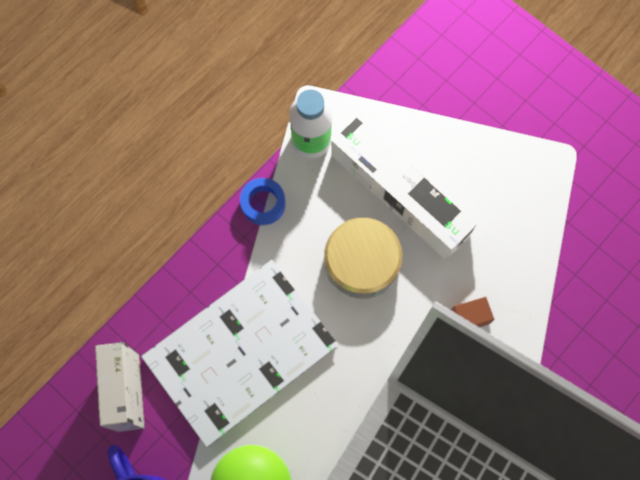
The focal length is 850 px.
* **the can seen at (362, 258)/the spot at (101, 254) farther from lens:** the spot at (101, 254)
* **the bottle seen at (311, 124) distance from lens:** 91cm
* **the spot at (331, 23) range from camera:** 203cm
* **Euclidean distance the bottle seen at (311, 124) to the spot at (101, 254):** 107cm
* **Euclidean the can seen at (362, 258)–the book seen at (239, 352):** 17cm
